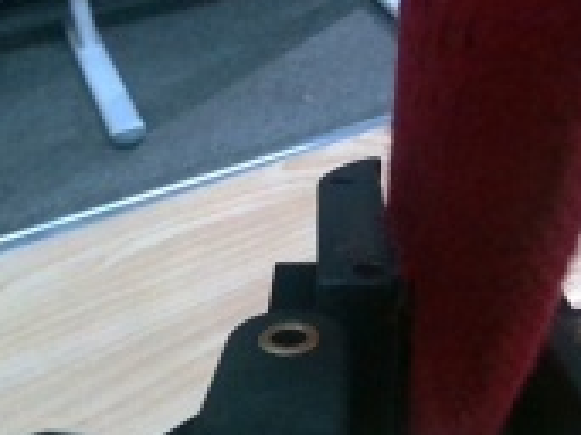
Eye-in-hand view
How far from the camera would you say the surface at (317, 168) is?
Approx. 0.49 m

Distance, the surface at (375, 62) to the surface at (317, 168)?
Approx. 1.20 m

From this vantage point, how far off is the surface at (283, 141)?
Approx. 1.45 m

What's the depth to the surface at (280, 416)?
Approx. 0.06 m

